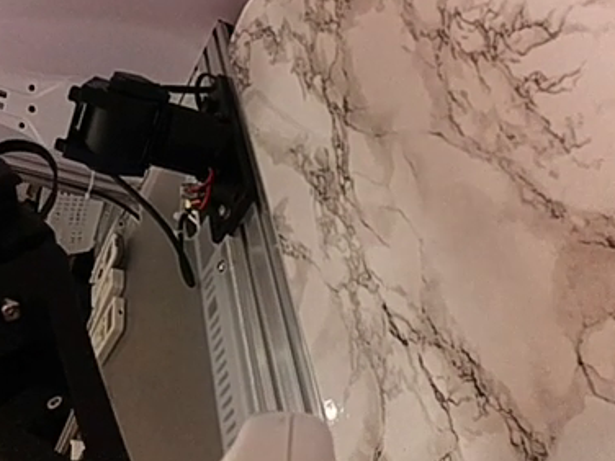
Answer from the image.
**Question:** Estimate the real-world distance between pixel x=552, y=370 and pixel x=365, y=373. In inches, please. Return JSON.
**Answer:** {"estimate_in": 4.5}

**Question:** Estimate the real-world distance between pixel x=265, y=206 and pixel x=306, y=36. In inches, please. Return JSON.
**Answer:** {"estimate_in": 5.6}

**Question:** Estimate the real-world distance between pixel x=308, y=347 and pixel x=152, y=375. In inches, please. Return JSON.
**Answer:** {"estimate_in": 11.9}

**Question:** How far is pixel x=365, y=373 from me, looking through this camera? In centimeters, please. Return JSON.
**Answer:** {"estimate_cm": 29.2}

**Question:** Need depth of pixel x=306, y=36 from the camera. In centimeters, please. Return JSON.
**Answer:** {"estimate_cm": 44.0}

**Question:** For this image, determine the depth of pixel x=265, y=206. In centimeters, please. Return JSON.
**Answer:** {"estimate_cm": 43.9}

